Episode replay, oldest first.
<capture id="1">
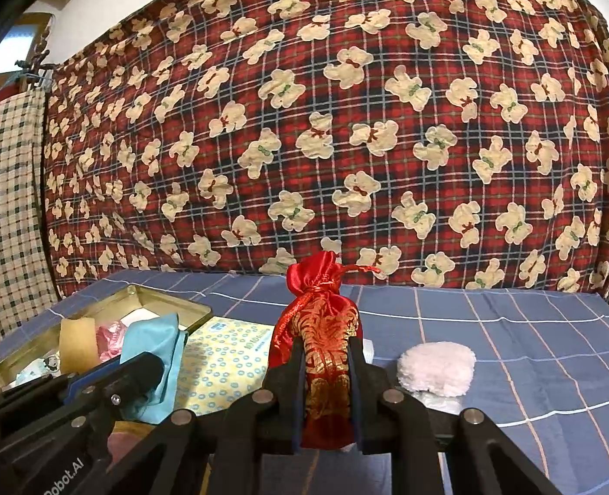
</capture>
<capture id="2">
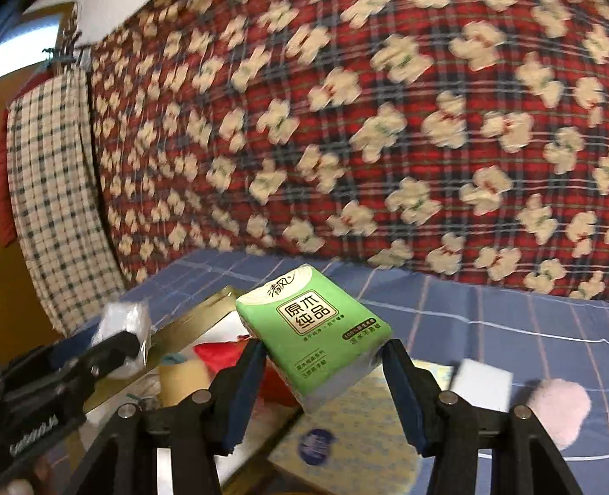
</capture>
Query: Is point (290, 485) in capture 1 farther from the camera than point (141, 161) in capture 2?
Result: Nope.
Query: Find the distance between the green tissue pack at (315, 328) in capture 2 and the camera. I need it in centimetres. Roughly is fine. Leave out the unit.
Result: 11
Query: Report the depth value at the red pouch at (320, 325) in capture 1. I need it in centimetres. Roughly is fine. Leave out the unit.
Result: 11
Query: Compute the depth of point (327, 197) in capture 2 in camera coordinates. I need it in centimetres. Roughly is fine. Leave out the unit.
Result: 41
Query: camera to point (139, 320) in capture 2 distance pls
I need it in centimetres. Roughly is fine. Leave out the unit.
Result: 14
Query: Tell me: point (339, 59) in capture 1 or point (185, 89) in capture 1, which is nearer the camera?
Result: point (339, 59) in capture 1
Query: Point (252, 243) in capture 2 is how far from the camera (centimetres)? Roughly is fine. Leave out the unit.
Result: 56
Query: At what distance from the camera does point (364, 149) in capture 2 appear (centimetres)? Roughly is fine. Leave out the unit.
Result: 35
